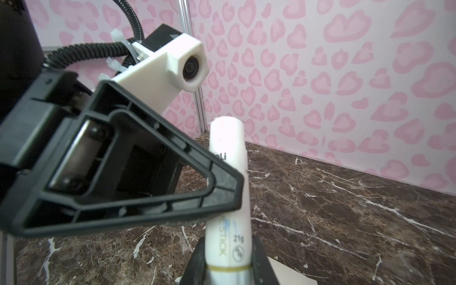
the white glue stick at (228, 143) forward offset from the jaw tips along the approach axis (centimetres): 2.2
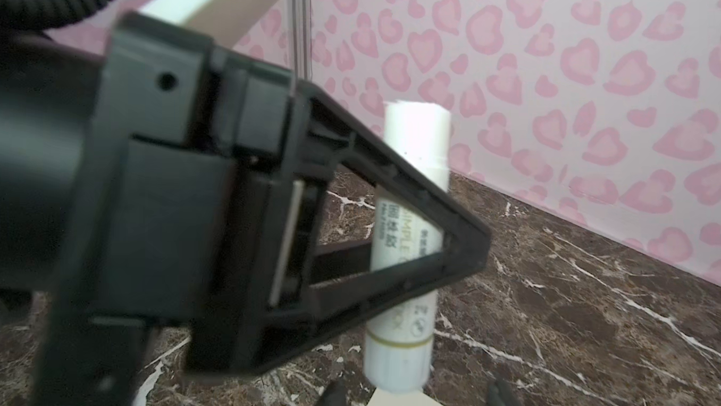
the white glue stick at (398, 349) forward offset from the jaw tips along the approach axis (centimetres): 1.9
